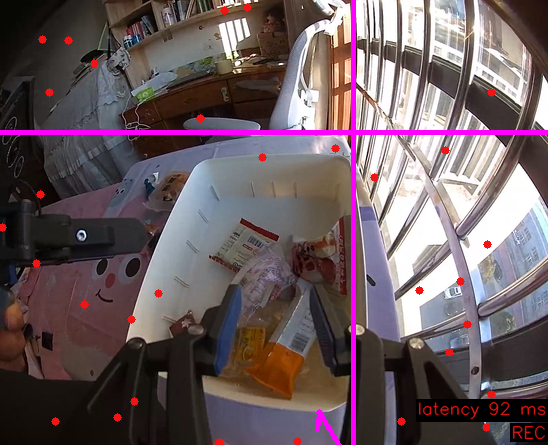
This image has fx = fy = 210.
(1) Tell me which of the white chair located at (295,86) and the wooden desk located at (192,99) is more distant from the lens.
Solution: the wooden desk
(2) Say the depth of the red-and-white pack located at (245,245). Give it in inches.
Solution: ~11.7 in
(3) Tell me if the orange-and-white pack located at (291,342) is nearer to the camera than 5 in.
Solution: no
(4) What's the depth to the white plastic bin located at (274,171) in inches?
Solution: ~13.0 in
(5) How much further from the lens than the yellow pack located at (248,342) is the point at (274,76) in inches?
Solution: ~25.7 in
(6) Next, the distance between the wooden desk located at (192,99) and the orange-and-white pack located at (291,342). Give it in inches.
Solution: ~51.2 in
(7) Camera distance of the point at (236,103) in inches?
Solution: ~39.6 in
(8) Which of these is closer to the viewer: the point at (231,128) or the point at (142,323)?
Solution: the point at (142,323)
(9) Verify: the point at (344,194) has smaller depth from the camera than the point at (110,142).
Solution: yes
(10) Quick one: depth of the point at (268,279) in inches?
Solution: ~9.2 in
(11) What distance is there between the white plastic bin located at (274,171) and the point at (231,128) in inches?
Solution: ~12.0 in
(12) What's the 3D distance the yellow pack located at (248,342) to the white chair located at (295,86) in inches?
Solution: ~24.0 in
